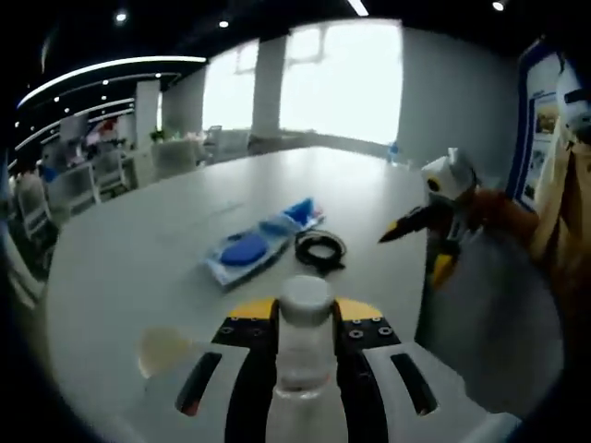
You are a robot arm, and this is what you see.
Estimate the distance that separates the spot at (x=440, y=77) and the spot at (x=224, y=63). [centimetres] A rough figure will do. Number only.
380
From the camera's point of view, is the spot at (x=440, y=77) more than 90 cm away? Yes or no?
yes
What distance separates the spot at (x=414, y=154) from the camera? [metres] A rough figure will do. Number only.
1.93
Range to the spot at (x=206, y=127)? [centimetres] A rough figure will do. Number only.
369
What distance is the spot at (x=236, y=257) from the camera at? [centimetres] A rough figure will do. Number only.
36
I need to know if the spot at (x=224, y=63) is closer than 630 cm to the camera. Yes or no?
yes
